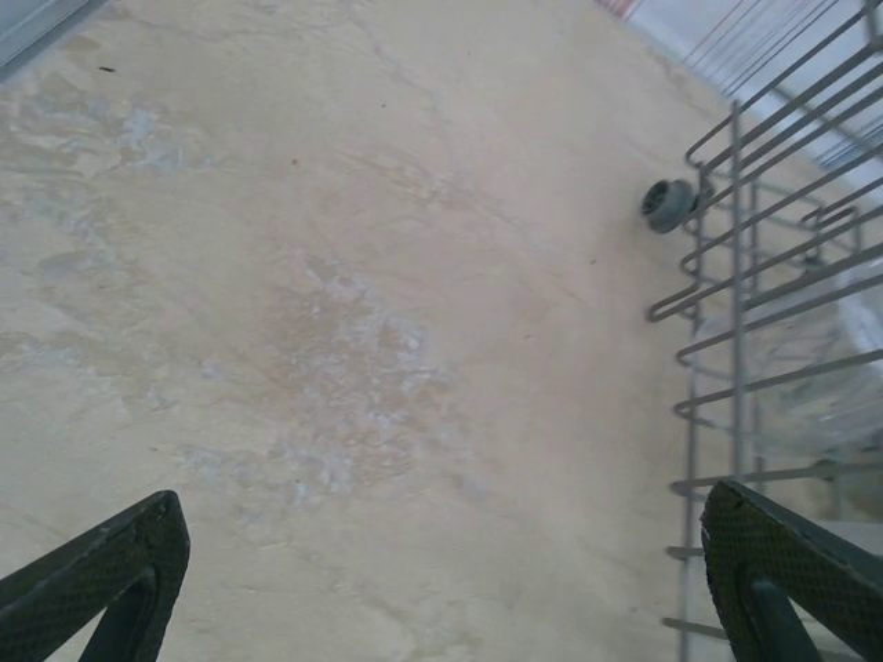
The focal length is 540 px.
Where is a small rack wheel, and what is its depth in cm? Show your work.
Location: (669, 204)
Endpoints: (662, 181), (688, 220)
Size in pixels = sqrt((688 - 662)^2 + (220 - 181)^2) = 47 px
True size ≈ 3.1 cm
Depth = focal length * true size / size in pixels = 540 * 3.1 / 47 = 35.6 cm
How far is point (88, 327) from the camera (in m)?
0.220
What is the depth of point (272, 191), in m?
0.273
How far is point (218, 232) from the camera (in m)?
0.255
